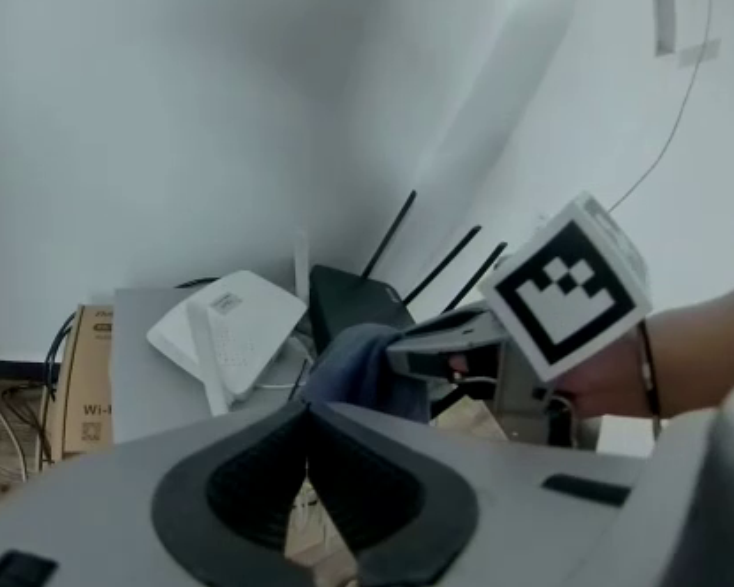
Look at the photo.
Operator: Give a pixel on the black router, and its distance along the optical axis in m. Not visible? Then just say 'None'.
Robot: 349,299, 0.412 meters
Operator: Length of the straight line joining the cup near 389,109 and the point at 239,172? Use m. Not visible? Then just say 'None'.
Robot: None
